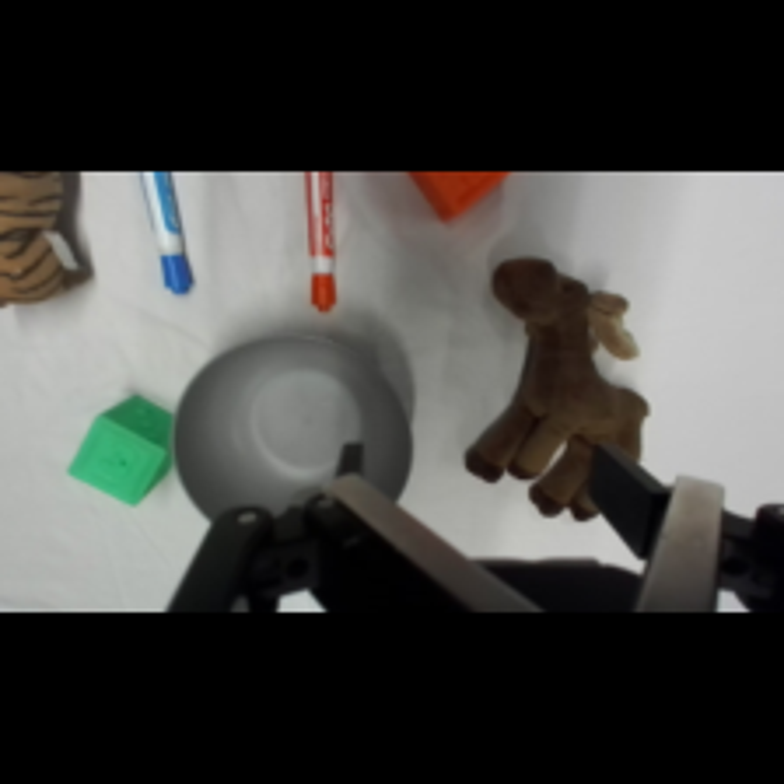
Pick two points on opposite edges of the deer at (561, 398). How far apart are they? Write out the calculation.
True size ≈ 18.5 cm
Opposite edges: (545, 512), (578, 280)
Size in the image = √((578 − 545)² + (512 − 280)²) = 234 px
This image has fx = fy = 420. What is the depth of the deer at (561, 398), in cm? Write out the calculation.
Depth = focal length × true size ÷ size in the image = 420 × 18.5 ÷ 234 = 33.2 cm
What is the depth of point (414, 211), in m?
0.32
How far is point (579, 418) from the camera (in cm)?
30.6
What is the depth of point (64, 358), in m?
0.34
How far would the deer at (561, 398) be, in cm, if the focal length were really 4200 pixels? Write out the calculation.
Depth = focal length × true size ÷ size in the image = 4200 × 18.5 ÷ 234 = 332.1 cm
